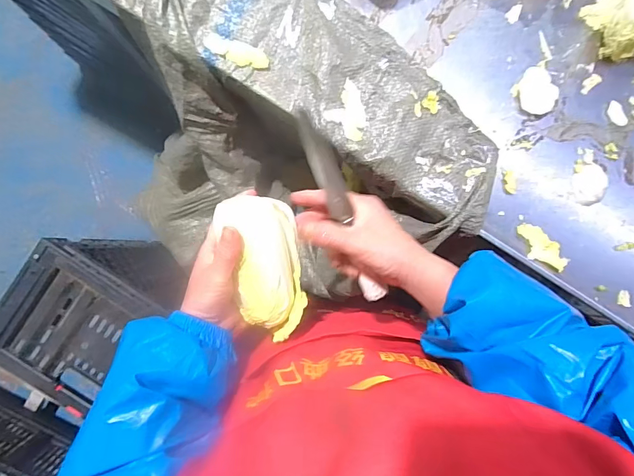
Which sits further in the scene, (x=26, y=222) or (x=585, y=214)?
(x=26, y=222)

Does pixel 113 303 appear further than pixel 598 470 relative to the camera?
Yes

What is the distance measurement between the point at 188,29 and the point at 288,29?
11.1 centimetres

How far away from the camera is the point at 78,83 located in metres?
1.140

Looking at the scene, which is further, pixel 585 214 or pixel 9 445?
pixel 9 445

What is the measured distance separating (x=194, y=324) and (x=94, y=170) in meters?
0.987

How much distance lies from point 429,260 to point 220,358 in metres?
0.216

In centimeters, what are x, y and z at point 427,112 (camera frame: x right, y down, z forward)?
(13.0, -14.5, 49.0)

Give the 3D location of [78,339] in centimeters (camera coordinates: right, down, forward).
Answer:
(-40.0, 17.3, 67.9)

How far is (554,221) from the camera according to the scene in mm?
502

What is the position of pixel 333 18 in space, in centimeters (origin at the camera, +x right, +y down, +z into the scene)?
(2.0, -24.9, 48.6)

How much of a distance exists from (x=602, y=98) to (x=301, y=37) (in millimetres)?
368

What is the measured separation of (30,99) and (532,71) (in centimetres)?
123.8

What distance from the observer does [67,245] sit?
68.4 centimetres

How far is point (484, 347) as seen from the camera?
0.325 meters

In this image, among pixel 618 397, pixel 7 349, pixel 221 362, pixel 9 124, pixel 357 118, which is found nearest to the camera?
pixel 618 397

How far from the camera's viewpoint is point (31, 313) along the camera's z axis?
666mm

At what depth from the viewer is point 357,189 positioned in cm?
72.4

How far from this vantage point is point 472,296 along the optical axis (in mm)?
343

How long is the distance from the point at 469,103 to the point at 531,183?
12.1 cm

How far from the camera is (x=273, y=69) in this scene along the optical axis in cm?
48.4

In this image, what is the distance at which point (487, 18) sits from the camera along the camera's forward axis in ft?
1.632

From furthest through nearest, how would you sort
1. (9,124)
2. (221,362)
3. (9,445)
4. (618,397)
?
(9,124)
(9,445)
(221,362)
(618,397)
